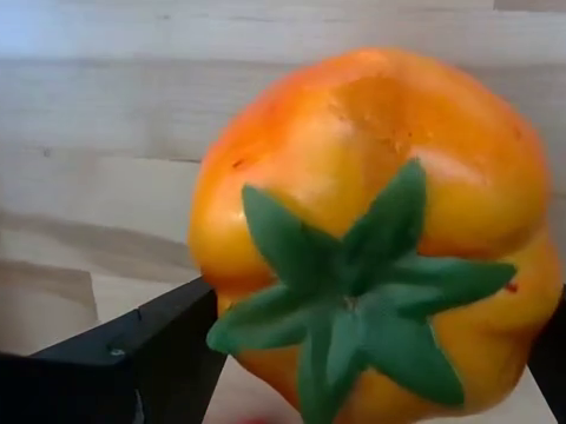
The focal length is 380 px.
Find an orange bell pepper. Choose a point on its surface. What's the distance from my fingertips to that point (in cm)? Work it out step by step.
Where the fingertips would meet: pixel (360, 282), depth ≈ 11.0 cm
Orange bell pepper: pixel (381, 224), depth ≈ 6.6 cm
Forward = object depth - fingertip depth = 6.6 - 11.0 = -4.4 cm
Right of the fingertips ≈ 0.0 cm
Down from the fingertips ≈ -1.8 cm
Total distance = √(forward² + right² + down²) = √((-4.4)² + 0.0² + (-1.8)²) = 4.8 cm
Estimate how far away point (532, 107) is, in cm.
10.4
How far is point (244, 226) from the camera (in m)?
0.069
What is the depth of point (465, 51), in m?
0.102
